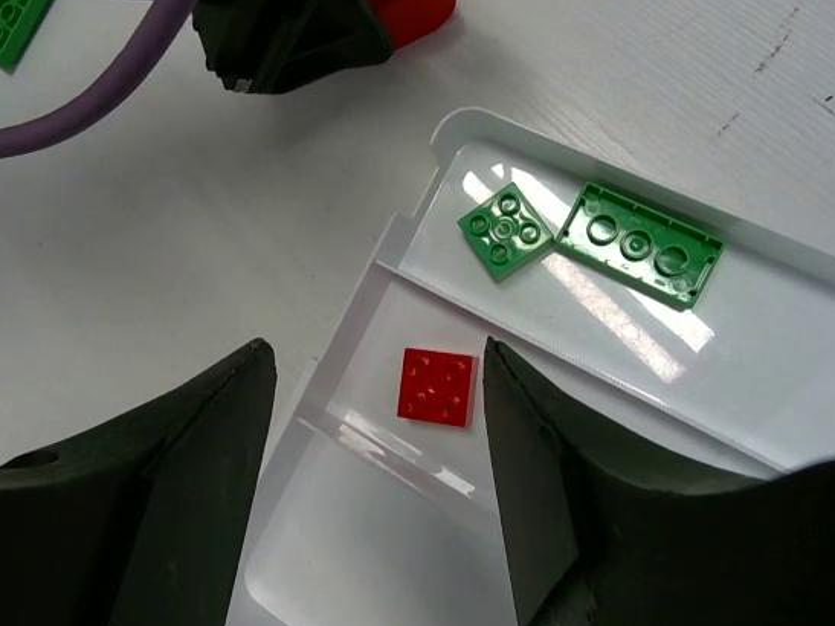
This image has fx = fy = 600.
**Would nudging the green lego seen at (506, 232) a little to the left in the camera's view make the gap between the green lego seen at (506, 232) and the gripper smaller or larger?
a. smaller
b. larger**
a

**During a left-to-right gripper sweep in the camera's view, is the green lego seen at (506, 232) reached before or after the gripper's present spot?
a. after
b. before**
a

